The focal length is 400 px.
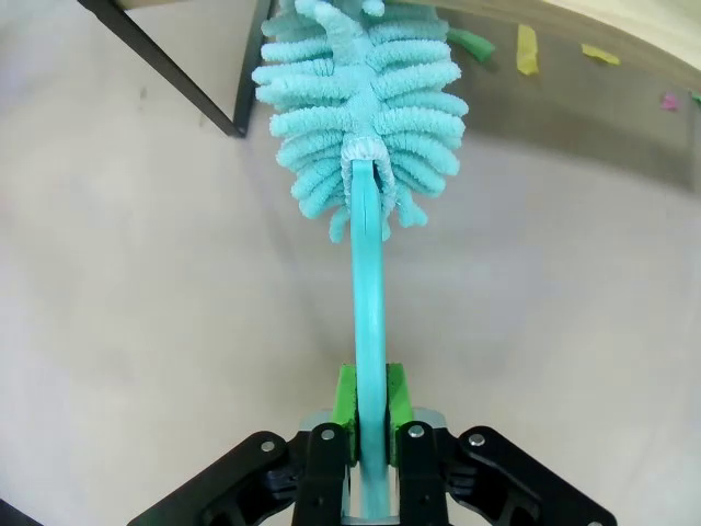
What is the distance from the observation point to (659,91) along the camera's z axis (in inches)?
7.94

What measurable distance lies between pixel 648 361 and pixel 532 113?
0.600ft

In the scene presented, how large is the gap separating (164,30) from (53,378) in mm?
321

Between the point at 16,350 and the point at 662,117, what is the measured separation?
0.594m

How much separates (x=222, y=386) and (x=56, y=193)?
22.5 centimetres

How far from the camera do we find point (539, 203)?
0.729ft

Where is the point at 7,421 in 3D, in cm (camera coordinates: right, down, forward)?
(-37.6, 16.6, 31.6)

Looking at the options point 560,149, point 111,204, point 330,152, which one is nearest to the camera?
point 330,152

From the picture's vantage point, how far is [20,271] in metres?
0.298

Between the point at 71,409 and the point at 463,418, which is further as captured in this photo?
the point at 71,409

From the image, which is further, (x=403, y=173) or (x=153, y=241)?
(x=153, y=241)

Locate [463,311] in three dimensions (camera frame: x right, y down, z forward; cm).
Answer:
(7.5, 2.3, 23.2)

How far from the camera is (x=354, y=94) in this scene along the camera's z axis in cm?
12.0

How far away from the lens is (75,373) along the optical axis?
0.946ft

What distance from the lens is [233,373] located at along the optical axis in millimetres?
260

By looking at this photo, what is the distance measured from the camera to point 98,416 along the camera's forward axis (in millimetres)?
286

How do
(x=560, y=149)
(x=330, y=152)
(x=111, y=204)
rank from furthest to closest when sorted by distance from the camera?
(x=111, y=204) → (x=560, y=149) → (x=330, y=152)

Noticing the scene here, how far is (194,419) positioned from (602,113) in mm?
359

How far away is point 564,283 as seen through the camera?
0.220 m

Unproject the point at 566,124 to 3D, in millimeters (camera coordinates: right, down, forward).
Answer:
(147, -97, 218)

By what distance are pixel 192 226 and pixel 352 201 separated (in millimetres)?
179

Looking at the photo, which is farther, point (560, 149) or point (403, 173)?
point (560, 149)

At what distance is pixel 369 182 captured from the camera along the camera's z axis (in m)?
0.118
